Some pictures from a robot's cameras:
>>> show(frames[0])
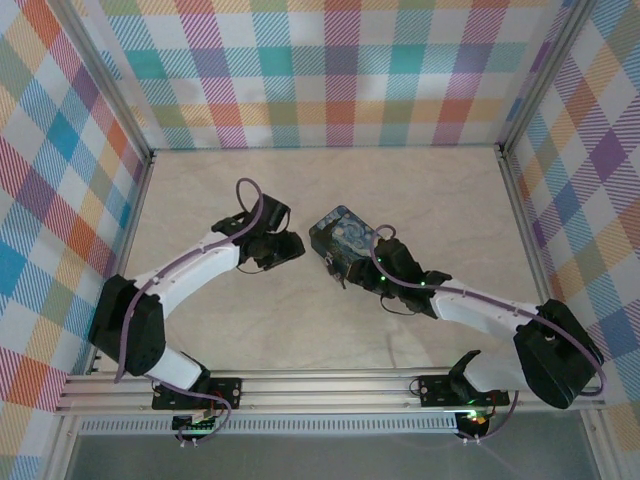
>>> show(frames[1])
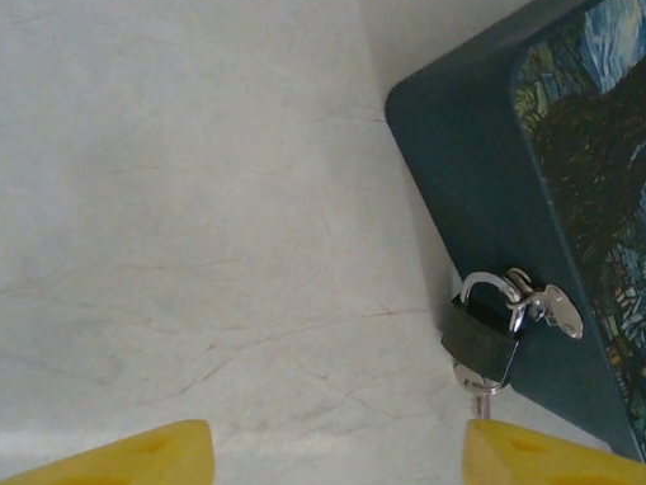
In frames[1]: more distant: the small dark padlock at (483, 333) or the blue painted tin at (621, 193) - the small dark padlock
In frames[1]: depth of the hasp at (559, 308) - 16.5 centimetres
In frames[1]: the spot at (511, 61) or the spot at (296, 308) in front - the spot at (511, 61)
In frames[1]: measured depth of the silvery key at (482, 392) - 22.3 centimetres
